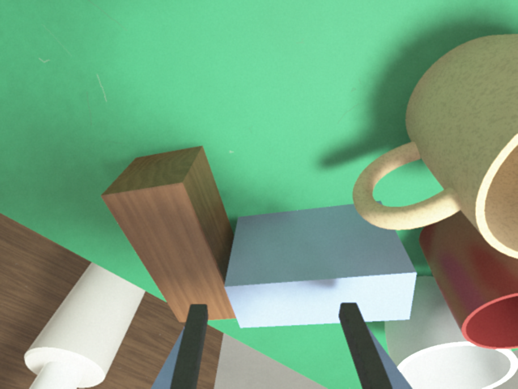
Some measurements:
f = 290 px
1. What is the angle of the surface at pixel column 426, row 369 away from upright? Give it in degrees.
4°
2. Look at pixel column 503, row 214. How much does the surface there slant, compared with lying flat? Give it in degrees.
89°
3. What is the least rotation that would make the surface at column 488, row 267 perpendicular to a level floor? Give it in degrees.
2°
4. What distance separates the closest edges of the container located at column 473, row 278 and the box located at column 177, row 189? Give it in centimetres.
13.2 cm
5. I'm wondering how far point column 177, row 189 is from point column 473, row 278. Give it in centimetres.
16.5 cm
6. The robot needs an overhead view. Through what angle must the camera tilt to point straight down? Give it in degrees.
34°
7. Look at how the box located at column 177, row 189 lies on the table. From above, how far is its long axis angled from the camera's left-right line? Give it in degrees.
78°
